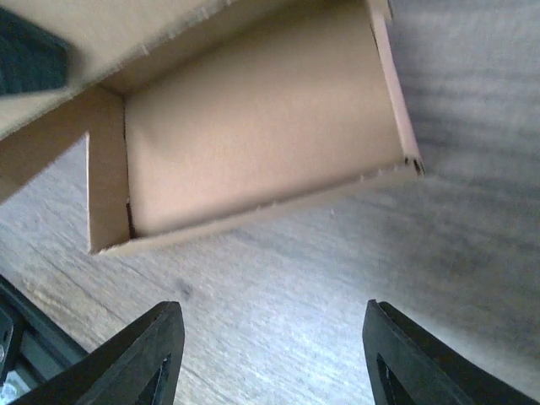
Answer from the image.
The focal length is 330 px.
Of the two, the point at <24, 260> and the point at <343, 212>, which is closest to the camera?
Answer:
The point at <343, 212>.
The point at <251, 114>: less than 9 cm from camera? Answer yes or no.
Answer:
No.
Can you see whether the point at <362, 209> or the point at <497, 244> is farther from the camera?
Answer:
The point at <362, 209>.
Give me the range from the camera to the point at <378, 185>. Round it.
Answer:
About 17 cm.
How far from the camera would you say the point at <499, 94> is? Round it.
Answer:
About 15 cm.
